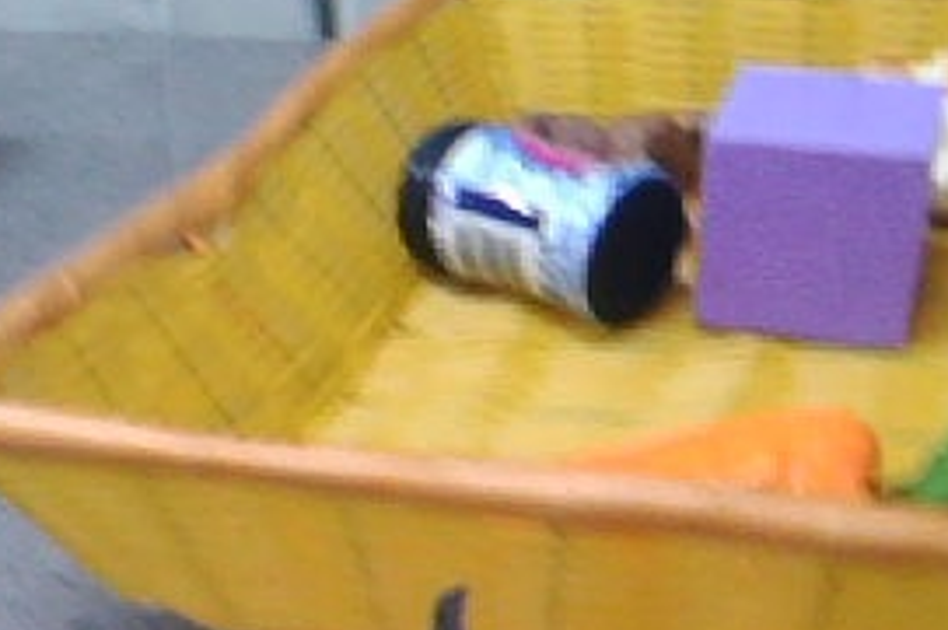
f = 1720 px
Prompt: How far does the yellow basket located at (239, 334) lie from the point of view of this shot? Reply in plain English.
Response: The yellow basket located at (239, 334) appears at a camera distance of 17.7 inches.

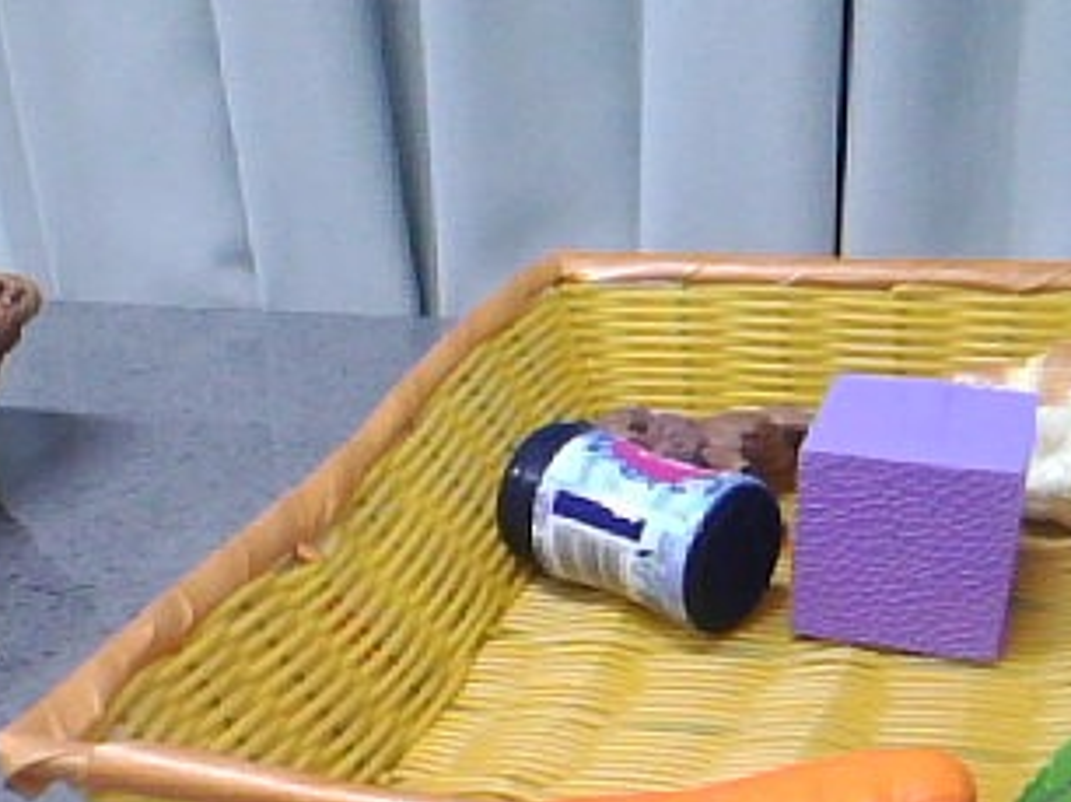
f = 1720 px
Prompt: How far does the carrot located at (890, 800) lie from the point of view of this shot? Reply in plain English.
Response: The carrot located at (890, 800) appears at a camera distance of 13.9 inches.

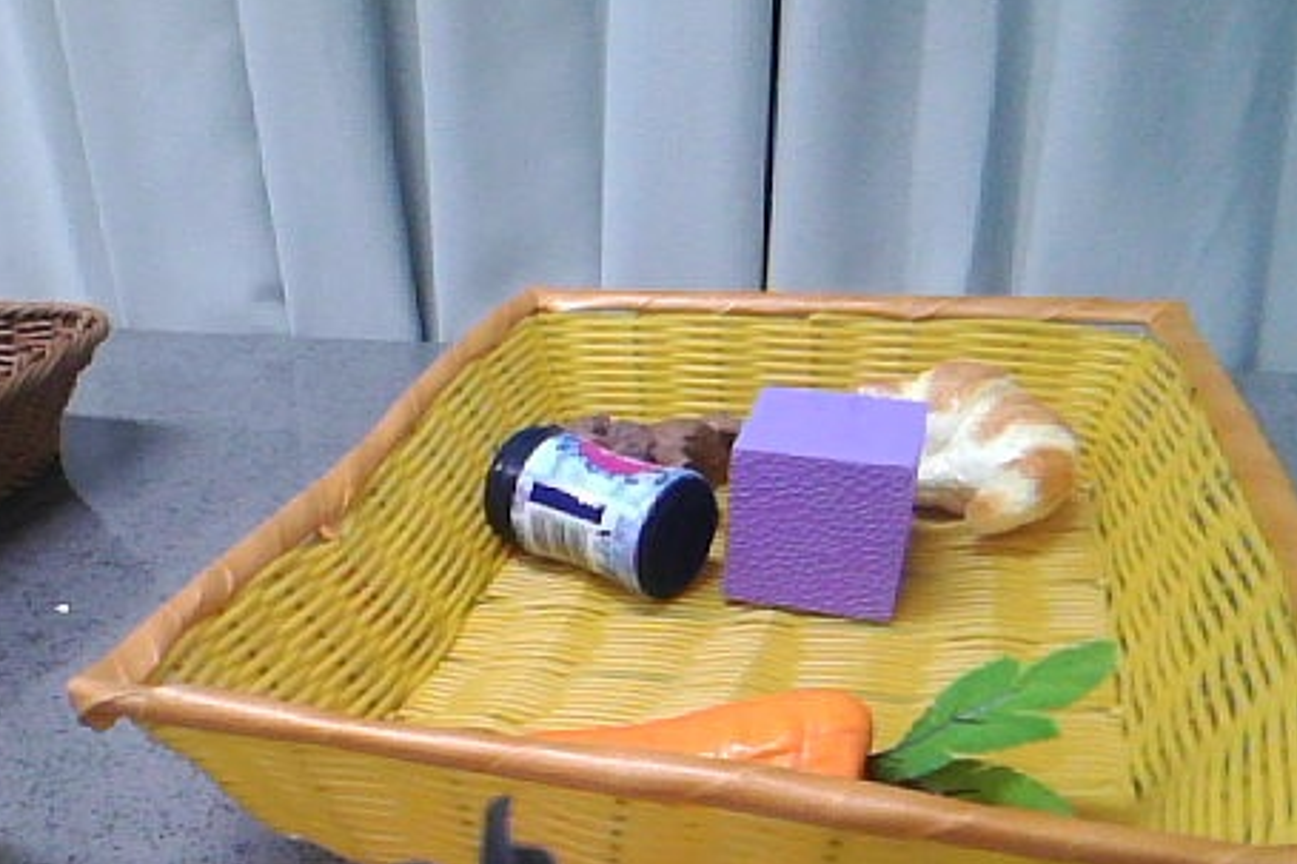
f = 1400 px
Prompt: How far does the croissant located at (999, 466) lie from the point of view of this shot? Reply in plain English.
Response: The croissant located at (999, 466) appears at a camera distance of 20.3 inches.

